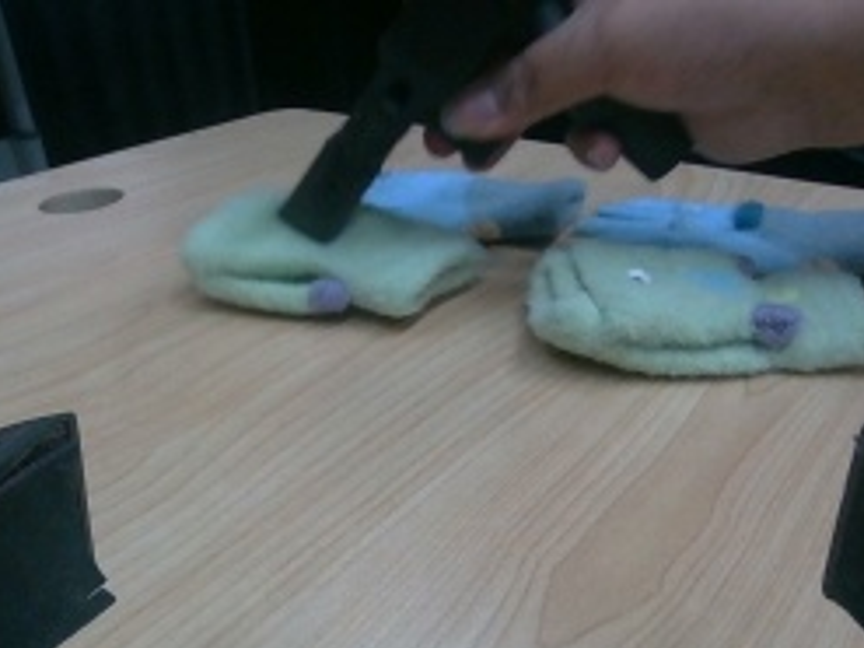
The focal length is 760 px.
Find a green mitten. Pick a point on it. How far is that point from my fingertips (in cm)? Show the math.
Where the fingertips would meet: pixel (453, 471), depth ≈ 11.4 cm
Green mitten: pixel (397, 260), depth ≈ 29.7 cm
Forward = object depth - fingertip depth = 29.7 - 11.4 = 18.3 cm
Right of the fingertips ≈ -0.6 cm
Down from the fingertips ≈ -7.0 cm
Straight-line distance = √(forward² + right² + down²) = √(18.3² + (-0.6)² + (-7.0)²) = 19.6 cm
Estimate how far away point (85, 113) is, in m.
1.524
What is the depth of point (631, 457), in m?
0.219
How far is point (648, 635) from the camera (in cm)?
16.5
